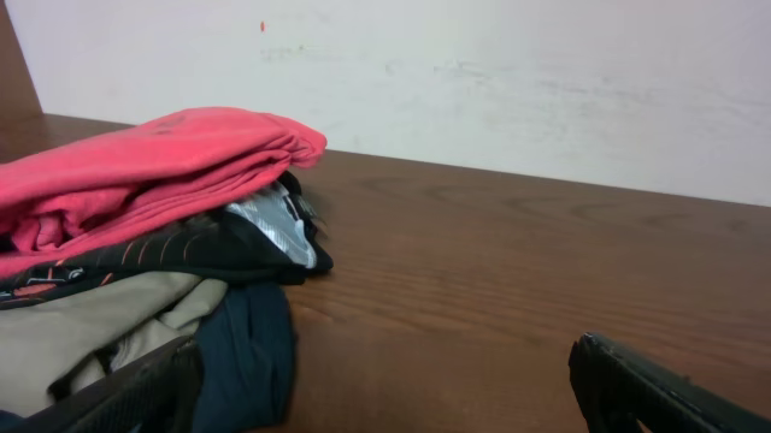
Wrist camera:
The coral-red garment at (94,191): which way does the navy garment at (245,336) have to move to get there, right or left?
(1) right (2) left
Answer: (2)
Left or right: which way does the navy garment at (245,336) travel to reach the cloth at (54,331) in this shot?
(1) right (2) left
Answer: (2)
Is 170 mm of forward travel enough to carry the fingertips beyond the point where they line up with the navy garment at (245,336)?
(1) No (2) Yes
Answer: (2)
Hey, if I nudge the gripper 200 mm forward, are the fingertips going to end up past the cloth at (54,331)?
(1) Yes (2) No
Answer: (1)
